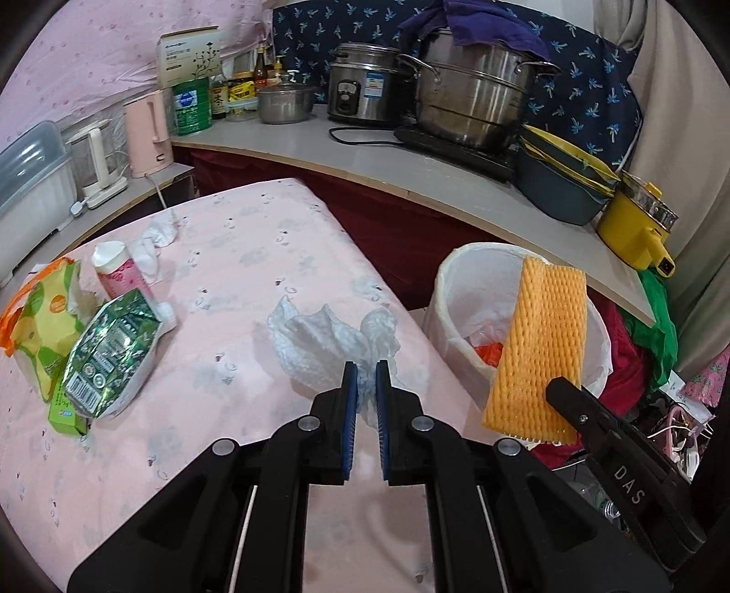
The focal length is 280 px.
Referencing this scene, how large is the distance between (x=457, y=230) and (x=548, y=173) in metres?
0.213

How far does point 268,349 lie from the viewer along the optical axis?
232mm

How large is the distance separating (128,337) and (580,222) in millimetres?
723

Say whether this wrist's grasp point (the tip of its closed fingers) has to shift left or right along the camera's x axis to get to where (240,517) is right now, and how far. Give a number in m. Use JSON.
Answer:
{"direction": "left", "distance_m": 0.031}

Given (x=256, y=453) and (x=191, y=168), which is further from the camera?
(x=191, y=168)

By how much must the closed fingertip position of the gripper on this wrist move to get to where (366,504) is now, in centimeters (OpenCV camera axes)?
(0.1, 10.7, 2.1)

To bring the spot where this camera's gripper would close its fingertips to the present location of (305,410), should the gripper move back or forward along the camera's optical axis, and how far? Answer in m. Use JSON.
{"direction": "forward", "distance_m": 0.067}

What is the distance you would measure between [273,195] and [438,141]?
0.366 meters

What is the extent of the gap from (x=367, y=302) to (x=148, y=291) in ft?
0.730

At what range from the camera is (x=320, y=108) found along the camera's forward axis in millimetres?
896

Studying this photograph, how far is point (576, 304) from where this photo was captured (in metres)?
0.162

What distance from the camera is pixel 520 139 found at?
442mm

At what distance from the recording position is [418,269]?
630 mm

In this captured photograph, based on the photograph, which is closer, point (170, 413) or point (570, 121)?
point (170, 413)

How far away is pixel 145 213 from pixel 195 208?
30.7 centimetres

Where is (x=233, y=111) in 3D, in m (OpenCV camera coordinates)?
(-0.438, -0.608, 0.704)

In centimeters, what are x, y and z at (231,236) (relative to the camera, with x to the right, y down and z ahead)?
(-18.1, -8.0, 33.9)

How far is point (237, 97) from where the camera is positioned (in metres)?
0.776

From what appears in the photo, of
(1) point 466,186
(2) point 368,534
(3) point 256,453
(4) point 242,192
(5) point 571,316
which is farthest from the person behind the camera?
(1) point 466,186

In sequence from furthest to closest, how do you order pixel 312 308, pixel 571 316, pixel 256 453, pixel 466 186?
1. pixel 466 186
2. pixel 312 308
3. pixel 571 316
4. pixel 256 453

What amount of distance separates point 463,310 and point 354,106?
61.3 centimetres

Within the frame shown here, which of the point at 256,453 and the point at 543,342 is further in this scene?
the point at 543,342

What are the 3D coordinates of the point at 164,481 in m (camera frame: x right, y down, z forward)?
(-0.153, 0.141, 0.135)

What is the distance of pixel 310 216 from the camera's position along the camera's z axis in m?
0.376

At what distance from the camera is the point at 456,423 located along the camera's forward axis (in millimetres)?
198

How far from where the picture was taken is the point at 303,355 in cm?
13.8

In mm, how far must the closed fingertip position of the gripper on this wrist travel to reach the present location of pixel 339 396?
41
